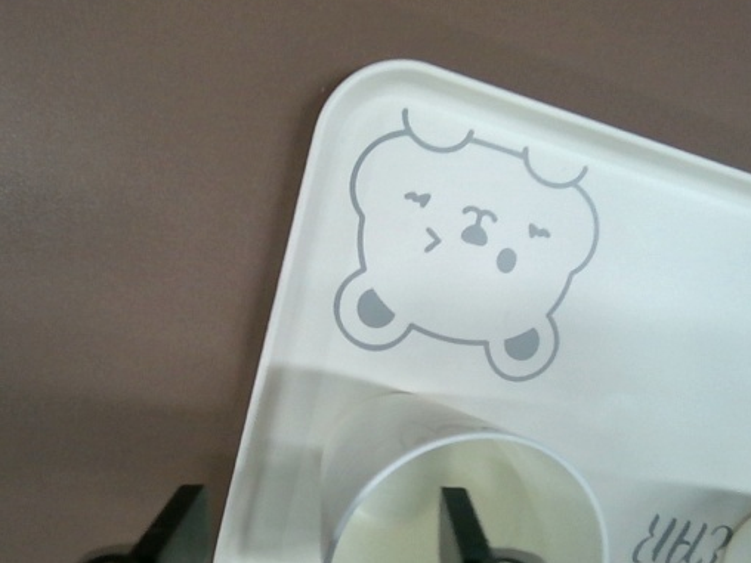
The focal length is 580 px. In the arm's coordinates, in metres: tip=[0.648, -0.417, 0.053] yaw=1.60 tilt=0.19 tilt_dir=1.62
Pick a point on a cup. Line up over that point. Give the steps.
Cup: at (401, 448)
Spot straight below the gripper: (322, 531)
Gap right in the picture: about 0.021 m
Gap up in the picture: about 0.027 m
Picture right, in the arm's axes = (cos(yaw), sin(yaw)) = (cos(1.60), sin(1.60)) = (-0.029, 1.000)
Picture up, in the arm's axes = (-sin(yaw), cos(yaw)) = (-1.000, -0.029)
Move = gap right * picture right + gap up * picture up = 0.021 * (-0.029, 1.000) + 0.027 * (-1.000, -0.029) = (-0.028, 0.020) m
New position = tip + move = (0.648, -0.417) + (-0.028, 0.020) = (0.620, -0.397) m
Distance to move = sqrt((-0.028)^2 + 0.020^2) = 0.034 m
Already lined up (within 0.02 m)? 0.034 >= 0.02, so no
